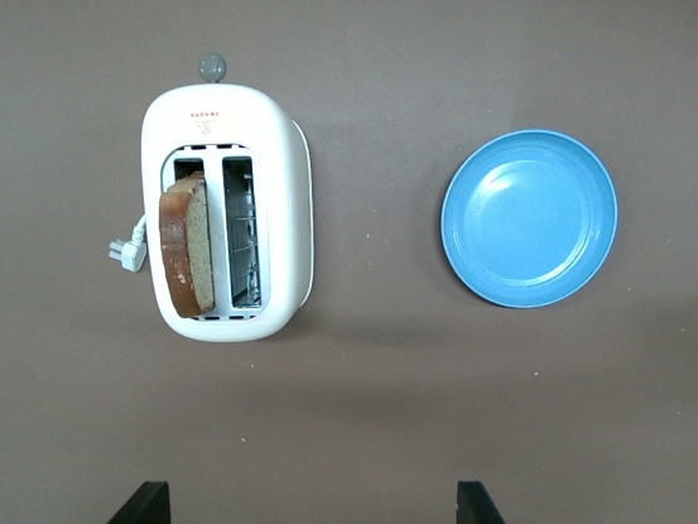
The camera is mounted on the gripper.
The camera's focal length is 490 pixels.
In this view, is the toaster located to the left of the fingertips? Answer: yep
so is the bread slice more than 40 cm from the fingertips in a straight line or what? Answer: nope
